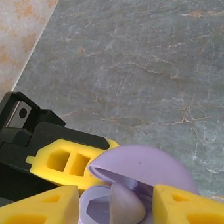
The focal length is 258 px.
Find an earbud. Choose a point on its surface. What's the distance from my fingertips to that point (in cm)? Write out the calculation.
Where the fingertips would meet: pixel (116, 196), depth ≈ 9.3 cm
Earbud: pixel (127, 209), depth ≈ 9.7 cm
Forward = object depth - fingertip depth = 9.7 - 9.3 = 0.4 cm
Right of the fingertips ≈ 0.4 cm
Down from the fingertips ≈ 0.6 cm
Straight-line distance = √(forward² + right² + down²) = √(0.4² + 0.4² + 0.6²) = 0.8 cm
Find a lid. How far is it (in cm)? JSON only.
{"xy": [146, 165], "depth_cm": 9.5}
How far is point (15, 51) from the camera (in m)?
0.703
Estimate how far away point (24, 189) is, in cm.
13.6
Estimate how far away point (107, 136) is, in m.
0.424
